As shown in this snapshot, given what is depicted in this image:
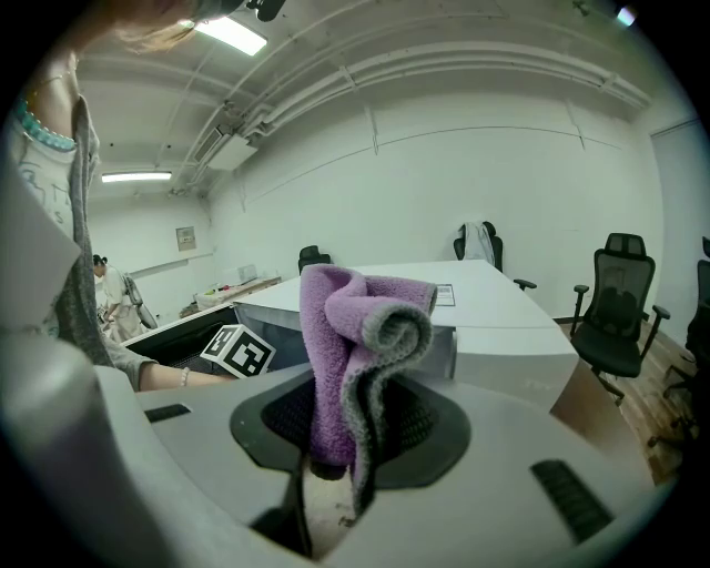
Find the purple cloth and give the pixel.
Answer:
(355, 344)

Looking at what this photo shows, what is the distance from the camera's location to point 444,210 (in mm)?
1494

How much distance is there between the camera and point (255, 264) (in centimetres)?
287.9

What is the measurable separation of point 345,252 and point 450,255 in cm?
121.2

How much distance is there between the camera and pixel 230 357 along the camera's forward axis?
173mm

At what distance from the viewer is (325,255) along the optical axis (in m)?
2.09

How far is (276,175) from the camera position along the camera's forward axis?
222.7 centimetres

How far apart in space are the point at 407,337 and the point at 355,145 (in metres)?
2.30

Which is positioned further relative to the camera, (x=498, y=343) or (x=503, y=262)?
(x=503, y=262)

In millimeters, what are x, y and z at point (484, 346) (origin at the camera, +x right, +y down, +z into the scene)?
(74, 37, 79)

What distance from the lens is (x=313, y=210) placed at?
211.2cm

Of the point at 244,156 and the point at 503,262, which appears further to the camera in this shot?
the point at 244,156

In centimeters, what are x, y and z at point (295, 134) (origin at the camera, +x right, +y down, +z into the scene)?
(-87.6, -217.5, 191.7)

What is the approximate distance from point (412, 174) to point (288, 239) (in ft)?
6.17

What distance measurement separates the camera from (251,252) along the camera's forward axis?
2.86 m

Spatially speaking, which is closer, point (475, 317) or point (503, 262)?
point (475, 317)

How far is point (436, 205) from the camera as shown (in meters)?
1.51

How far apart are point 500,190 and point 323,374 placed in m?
2.05
